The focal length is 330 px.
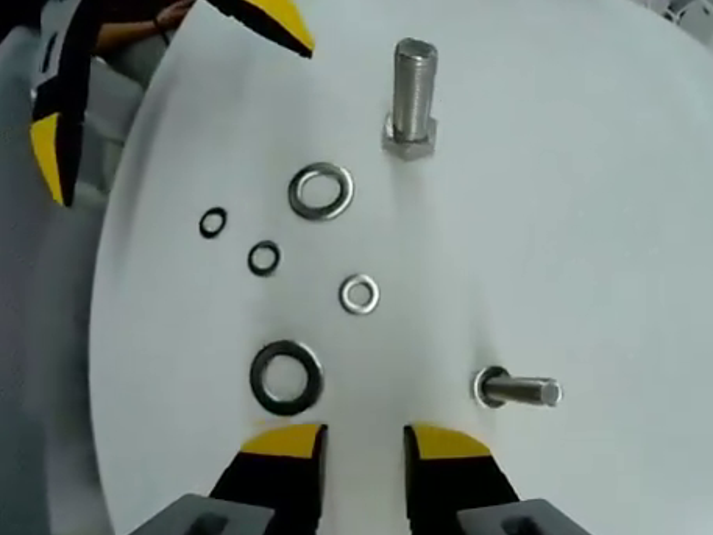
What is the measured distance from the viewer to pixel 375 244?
6.43 inches

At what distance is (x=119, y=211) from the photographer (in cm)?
18.5

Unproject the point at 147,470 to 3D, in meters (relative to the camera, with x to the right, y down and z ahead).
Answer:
(-0.118, 0.113, 0.133)

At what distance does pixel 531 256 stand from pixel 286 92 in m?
0.185

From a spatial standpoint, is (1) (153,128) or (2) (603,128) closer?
(2) (603,128)

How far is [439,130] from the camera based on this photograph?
0.600 feet

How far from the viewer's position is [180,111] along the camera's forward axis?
0.208 m

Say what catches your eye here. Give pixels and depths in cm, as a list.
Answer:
- large bolt [412, 95]: 13.8 cm
- small bolt [520, 390]: 10.0 cm
- large washer [286, 378]: 14.6 cm

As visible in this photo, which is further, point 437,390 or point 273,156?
point 273,156

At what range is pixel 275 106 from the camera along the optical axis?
19.8cm

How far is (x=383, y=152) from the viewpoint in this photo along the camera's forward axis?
180 mm

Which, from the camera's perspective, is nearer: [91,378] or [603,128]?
[91,378]

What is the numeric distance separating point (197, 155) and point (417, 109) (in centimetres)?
14.0

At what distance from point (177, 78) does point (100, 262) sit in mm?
170

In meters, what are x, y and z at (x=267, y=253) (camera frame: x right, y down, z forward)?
(-0.045, -0.007, 0.166)

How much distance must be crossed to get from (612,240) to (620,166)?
0.218 feet

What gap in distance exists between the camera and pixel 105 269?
17.3cm

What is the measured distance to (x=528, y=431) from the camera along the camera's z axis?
0.427 feet
